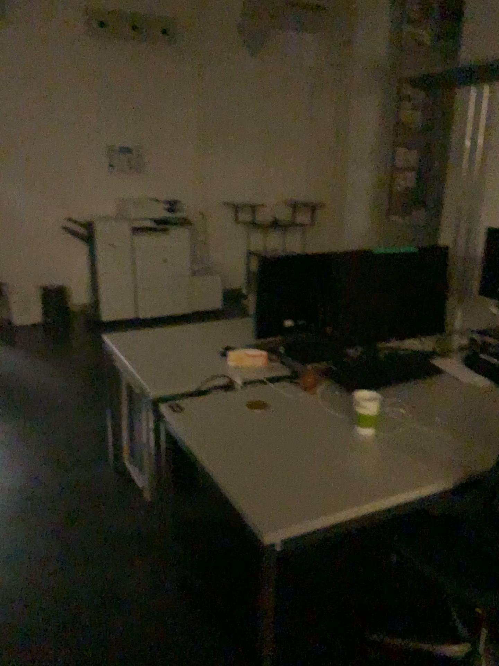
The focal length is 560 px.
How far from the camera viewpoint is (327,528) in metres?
1.36

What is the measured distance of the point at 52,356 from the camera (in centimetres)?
475

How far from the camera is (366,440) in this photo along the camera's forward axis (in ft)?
5.66

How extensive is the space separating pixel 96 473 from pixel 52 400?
103 centimetres

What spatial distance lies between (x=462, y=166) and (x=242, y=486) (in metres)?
2.95

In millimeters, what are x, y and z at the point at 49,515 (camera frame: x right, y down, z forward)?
(-900, 856, 2527)

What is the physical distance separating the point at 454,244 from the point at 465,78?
1.51 meters

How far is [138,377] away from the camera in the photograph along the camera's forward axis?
93.3 inches

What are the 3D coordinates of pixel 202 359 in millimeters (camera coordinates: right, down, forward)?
(-197, 144, 2410)

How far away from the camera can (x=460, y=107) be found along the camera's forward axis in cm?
363

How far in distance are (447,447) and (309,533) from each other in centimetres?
53

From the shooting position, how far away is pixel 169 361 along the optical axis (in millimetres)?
2422

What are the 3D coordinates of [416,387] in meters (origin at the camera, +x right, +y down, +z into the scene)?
(0.64, 0.24, 2.12)

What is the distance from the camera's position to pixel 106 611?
1994 mm

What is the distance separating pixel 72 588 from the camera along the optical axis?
210 centimetres

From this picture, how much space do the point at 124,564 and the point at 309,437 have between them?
1028mm

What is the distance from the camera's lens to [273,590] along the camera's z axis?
6.56ft

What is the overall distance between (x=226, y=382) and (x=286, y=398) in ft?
0.89
